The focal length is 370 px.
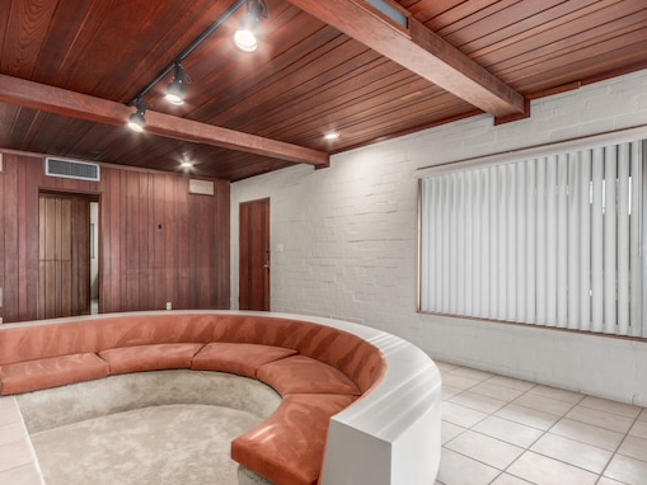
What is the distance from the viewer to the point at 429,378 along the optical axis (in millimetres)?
2017

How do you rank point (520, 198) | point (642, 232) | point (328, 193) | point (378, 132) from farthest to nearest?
point (328, 193) > point (378, 132) > point (520, 198) > point (642, 232)

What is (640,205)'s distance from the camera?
3053 mm

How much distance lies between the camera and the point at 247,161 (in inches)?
225

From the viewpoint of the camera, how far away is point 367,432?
1.39m

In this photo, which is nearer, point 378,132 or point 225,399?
point 225,399

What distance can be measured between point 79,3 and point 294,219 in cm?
401

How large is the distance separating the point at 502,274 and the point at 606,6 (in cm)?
224

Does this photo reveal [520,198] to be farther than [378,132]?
No

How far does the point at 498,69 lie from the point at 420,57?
926 millimetres

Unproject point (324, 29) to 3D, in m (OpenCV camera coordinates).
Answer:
(0.00, -1.35, 2.41)

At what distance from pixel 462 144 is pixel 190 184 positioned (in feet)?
15.1

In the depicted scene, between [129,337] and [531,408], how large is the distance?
11.6ft

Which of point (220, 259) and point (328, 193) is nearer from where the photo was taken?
point (328, 193)

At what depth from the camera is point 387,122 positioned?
419cm

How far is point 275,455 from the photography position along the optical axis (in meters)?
1.64

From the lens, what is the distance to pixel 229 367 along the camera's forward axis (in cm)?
305

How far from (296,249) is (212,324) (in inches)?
91.8

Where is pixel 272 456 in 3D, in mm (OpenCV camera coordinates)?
(-233, 969, 1640)

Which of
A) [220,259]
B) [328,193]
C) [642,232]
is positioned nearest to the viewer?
[642,232]

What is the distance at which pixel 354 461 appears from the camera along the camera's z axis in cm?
141

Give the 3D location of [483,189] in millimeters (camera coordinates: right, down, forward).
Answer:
(1609, -528, 3916)

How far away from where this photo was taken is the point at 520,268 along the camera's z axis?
12.0 ft
